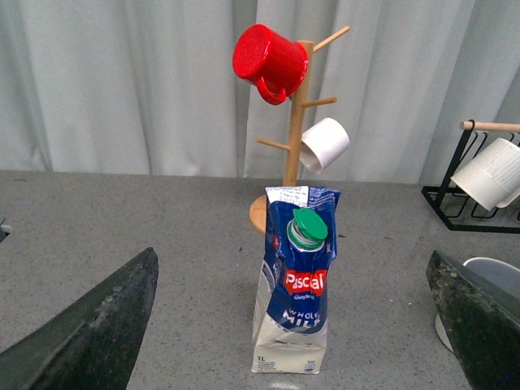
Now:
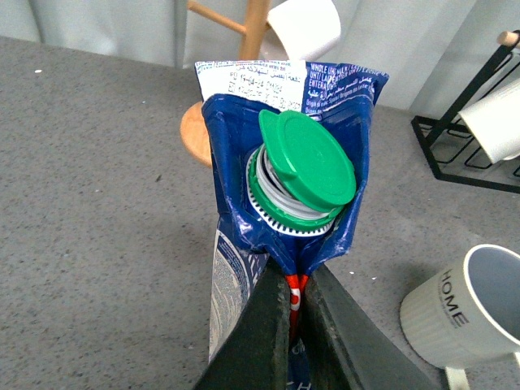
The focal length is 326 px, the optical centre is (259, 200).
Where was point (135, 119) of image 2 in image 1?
[218, 214]
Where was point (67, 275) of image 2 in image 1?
[193, 311]
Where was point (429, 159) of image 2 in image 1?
[441, 216]
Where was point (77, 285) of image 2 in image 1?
[201, 317]
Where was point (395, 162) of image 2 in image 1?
[413, 222]
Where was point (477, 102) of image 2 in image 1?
[461, 169]
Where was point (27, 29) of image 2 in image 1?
[143, 167]
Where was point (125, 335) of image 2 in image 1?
[237, 345]
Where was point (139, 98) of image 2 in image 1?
[218, 200]
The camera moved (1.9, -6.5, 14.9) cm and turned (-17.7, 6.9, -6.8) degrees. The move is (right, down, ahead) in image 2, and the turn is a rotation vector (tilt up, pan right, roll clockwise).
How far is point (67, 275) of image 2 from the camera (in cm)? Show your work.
Match in image 1: (193, 311)
Lens distortion: small
With the camera's turn undone = (193, 311) rotated by (17.7, -6.9, 6.8) degrees = (149, 198)
Parallax in x = 149 - 67 = 82 px
Pixels from centre = 149 - 259 = -110 px
Depth = (focal length · move right - pixels from centre · move ahead) / parallax = (326 · 1.9 - (-110) · 14.9) / 82 = (619.4 - (-1639)) / 82 = 2258.4 / 82 = 27.5 cm
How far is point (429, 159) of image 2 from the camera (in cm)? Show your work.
Match in image 1: (441, 216)
Lens distortion: small
With the camera's turn undone = (441, 216) rotated by (17.7, -6.9, 6.8) degrees = (399, 134)
Parallax in x = 399 - 429 = -30 px
Pixels from centre = 399 - 259 = 140 px
Depth = (focal length · move right - pixels from centre · move ahead) / parallax = (326 · 1.9 - 140 · 14.9) / (-30) = (619.4 - 2086) / (-30) = -1466.6 / (-30) = 48.9 cm
